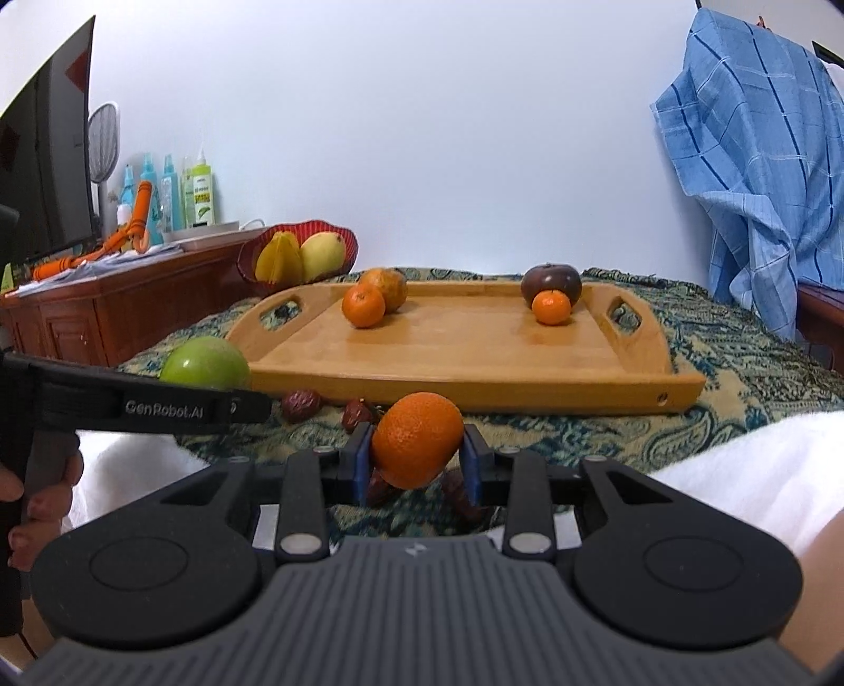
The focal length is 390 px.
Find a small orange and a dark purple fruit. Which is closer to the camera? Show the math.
Small orange: pixel (417, 437), depth ≈ 12.0 cm
Dark purple fruit: pixel (546, 277), depth ≈ 38.7 cm
Comparison: 12.0 < 38.7
Closer: small orange
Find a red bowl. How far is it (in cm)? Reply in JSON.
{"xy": [247, 258], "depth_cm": 66.1}
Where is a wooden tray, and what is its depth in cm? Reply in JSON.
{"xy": [467, 341], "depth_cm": 33.9}
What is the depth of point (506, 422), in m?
0.24
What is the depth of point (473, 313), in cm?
41.0
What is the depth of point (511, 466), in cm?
9.8
